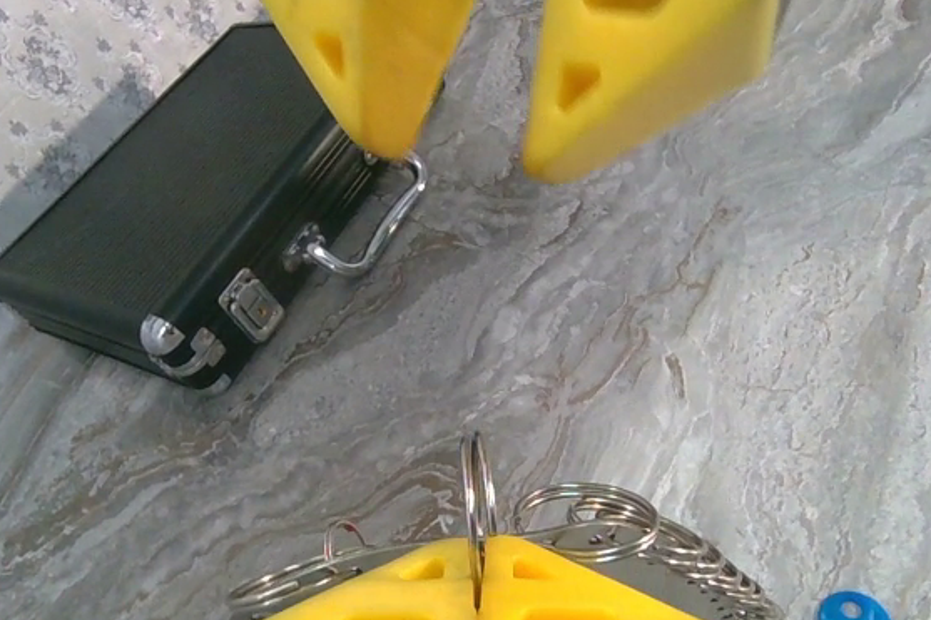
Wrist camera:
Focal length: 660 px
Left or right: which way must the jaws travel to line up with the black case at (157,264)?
left
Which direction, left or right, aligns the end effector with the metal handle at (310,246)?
left
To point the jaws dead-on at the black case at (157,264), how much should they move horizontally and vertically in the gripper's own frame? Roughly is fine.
left by 18 cm, then down by 5 cm
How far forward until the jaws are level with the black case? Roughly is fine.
28 cm
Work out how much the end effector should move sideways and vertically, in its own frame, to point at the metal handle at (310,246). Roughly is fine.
left by 10 cm, then down by 5 cm
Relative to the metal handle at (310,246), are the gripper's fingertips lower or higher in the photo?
lower
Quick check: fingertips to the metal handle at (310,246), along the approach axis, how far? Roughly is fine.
31 cm
